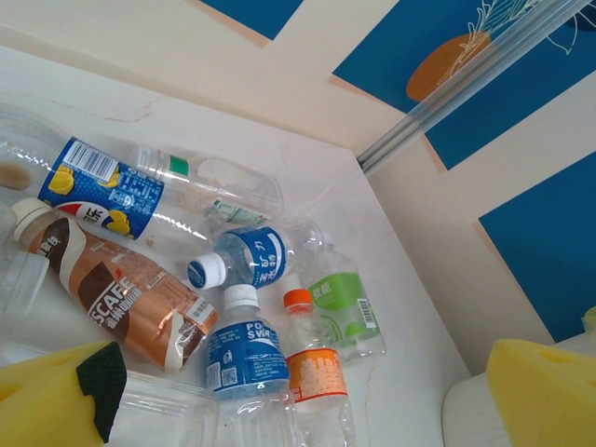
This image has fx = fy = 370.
**Question:** After trading the spots of the lemon bottle at (50, 167) and the blue-labelled bottle at (247, 367), which way would the lemon bottle at (50, 167) have moved in the picture, right or left?
A) left B) right
**Answer:** B) right

**Question:** A list of the two items meant to run from right to left was accidentally written left to right. Which item heads that mistaken list, the blue-labelled bottle at (247, 367) or the lemon bottle at (50, 167)?
A) the lemon bottle B) the blue-labelled bottle
**Answer:** A) the lemon bottle

